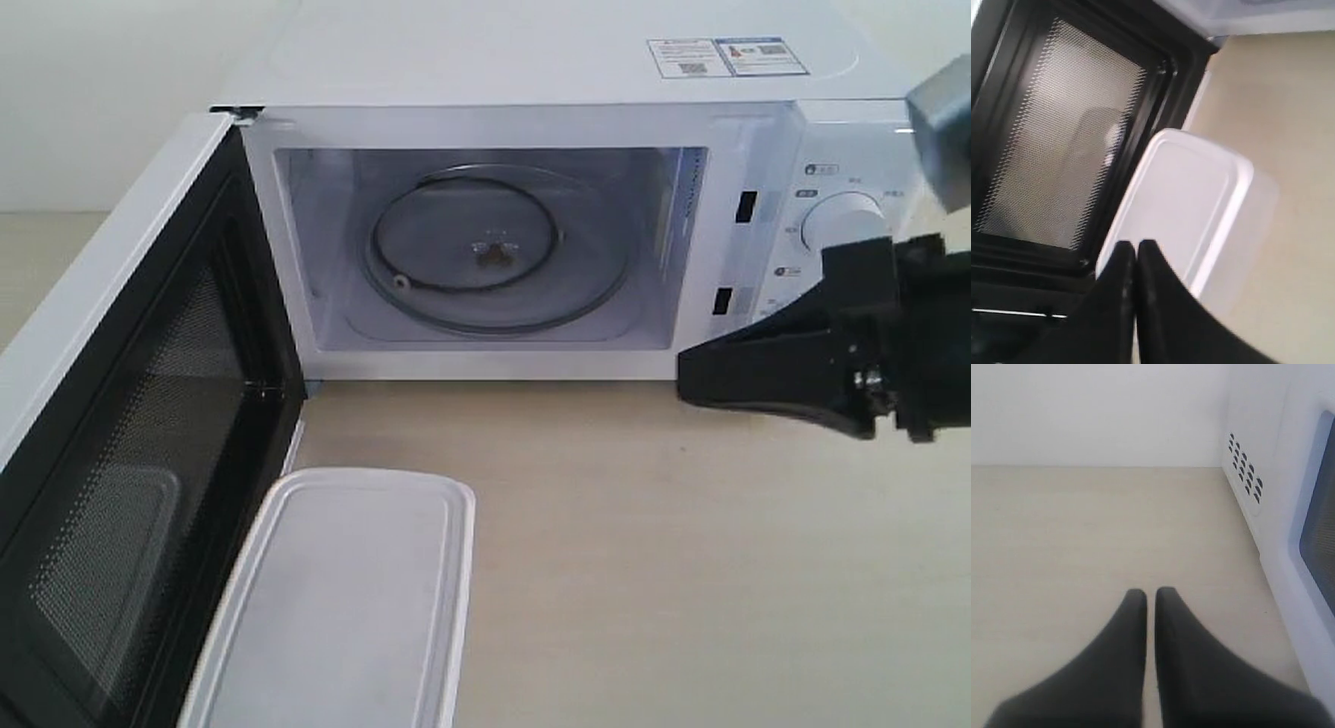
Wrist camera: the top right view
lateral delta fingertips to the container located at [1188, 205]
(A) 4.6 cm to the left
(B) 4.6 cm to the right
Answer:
B
